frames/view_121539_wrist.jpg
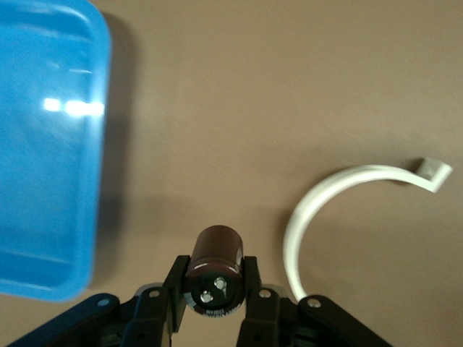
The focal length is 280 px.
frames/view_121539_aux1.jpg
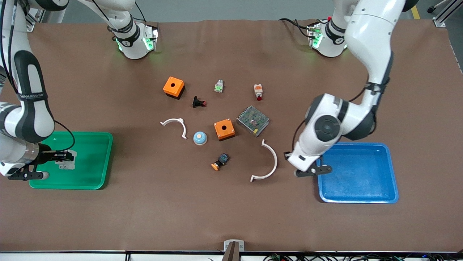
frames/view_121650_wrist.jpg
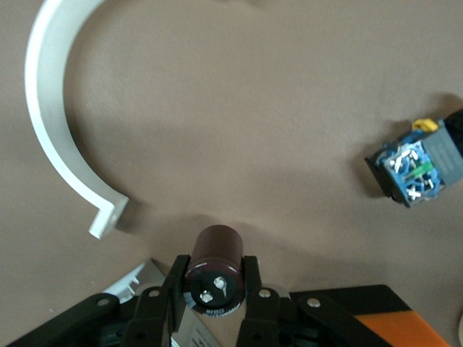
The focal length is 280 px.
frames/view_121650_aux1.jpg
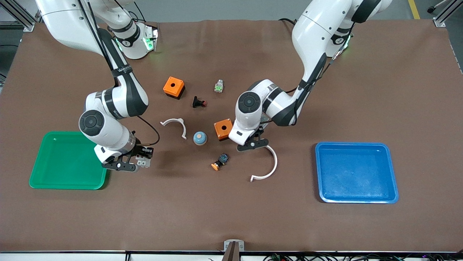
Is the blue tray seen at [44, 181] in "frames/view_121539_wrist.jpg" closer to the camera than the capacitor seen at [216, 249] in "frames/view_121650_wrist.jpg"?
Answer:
No.
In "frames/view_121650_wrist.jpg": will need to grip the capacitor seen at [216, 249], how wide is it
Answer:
Approx. 2.6cm.
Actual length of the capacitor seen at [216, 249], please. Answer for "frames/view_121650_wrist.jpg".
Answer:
Approx. 4.9cm.
